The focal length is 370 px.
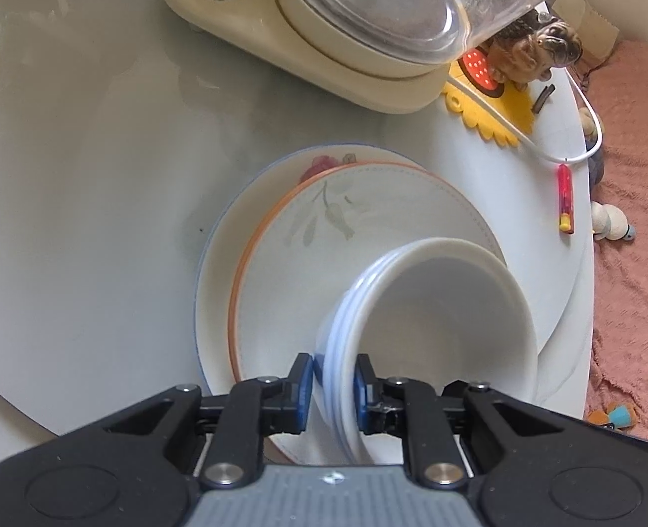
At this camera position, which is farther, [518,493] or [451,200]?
[451,200]

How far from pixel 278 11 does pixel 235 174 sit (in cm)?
11.6

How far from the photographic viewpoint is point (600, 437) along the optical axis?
59 millimetres

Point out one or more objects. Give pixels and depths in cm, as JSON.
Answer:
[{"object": "turntable", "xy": [62, 188], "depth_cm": 18.0}, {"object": "stacked bowls", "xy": [435, 332], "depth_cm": 20.0}, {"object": "plates", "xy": [281, 262], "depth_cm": 19.1}]

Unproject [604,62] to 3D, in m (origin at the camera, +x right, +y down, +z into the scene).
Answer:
(1.260, -0.941, 1.160)

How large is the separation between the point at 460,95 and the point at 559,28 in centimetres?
13.4

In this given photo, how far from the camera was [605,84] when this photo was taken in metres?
1.167

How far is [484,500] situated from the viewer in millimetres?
49

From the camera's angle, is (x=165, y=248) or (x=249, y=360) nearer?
(x=249, y=360)

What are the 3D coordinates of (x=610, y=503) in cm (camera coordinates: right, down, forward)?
(4.9, 4.0, 3.9)

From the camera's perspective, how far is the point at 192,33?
22.0 centimetres

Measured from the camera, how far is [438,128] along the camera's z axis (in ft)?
0.970

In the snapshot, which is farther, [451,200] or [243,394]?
[451,200]

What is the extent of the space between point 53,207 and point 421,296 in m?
0.217

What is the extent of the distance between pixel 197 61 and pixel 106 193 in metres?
0.109

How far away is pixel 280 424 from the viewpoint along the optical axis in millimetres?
97

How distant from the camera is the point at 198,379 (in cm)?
20.3

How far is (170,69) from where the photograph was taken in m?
0.213
